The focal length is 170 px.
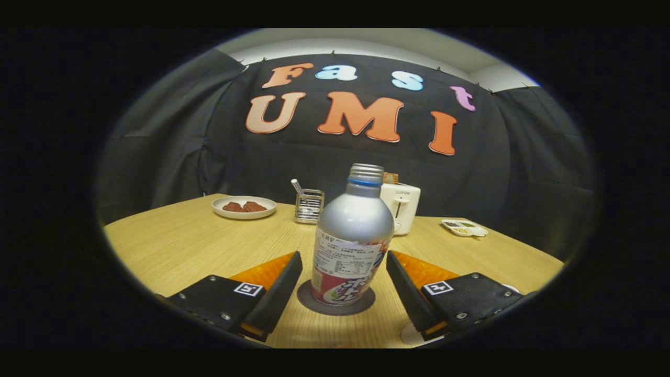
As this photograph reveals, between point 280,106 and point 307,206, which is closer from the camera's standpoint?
point 307,206

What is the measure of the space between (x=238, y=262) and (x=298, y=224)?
0.235m

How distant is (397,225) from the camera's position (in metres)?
0.424

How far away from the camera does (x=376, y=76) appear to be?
25.21 inches

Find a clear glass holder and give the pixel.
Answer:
[309,205]

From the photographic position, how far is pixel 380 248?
138 mm

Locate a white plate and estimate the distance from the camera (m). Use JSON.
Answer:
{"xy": [244, 206], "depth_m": 0.479}

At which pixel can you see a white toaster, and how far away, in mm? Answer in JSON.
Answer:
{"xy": [401, 206], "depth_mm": 416}

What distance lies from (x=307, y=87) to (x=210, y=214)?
0.769 meters

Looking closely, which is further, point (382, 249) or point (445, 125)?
point (445, 125)

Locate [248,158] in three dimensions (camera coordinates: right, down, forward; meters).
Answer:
(-0.460, -0.218, 0.773)

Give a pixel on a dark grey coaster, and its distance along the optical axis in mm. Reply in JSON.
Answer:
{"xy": [313, 303], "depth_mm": 164}

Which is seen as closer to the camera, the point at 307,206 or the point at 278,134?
the point at 307,206

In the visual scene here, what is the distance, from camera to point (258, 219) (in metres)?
0.447

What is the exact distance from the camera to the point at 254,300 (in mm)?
65

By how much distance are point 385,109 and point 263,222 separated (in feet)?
2.365

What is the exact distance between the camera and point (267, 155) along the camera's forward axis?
0.760 metres

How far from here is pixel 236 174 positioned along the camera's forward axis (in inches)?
31.47

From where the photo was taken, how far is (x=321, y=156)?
0.739m

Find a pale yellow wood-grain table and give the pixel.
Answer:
(183, 245)

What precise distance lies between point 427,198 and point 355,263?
0.714 meters

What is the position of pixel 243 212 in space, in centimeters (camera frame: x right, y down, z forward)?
(-26.3, 5.5, 41.7)

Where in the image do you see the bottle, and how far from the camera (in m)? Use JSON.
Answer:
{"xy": [352, 238], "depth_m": 0.129}
